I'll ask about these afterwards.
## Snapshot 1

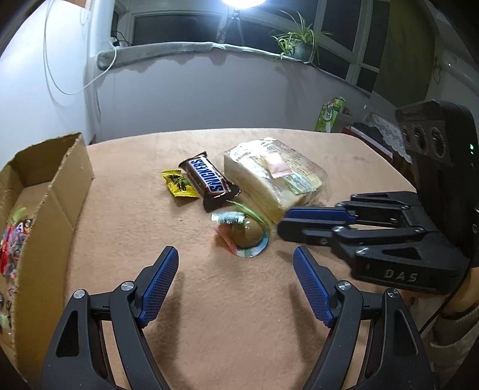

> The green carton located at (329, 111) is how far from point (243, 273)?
101.4cm
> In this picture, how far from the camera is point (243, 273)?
13.9cm
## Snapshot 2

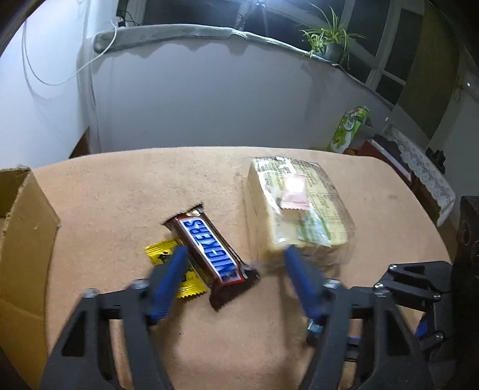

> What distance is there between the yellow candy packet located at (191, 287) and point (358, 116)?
97.9cm
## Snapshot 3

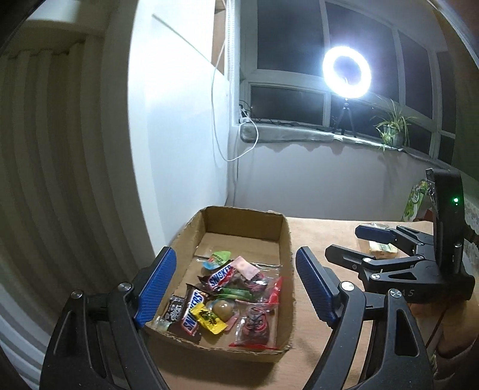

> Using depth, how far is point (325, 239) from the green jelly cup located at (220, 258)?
22.9cm
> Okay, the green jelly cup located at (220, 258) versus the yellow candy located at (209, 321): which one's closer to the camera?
the yellow candy
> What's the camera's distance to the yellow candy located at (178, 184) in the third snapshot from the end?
19.0cm
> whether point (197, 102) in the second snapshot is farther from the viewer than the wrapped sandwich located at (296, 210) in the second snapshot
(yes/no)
yes
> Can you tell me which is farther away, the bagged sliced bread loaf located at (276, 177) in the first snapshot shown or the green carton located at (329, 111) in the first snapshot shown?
the green carton
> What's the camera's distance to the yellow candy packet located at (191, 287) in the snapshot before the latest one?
10.5cm
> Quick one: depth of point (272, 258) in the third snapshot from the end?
15.1cm
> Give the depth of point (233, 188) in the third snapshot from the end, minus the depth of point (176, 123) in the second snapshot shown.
-38.8cm
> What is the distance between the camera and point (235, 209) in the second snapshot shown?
16.5cm
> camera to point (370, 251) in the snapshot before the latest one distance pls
16.2cm
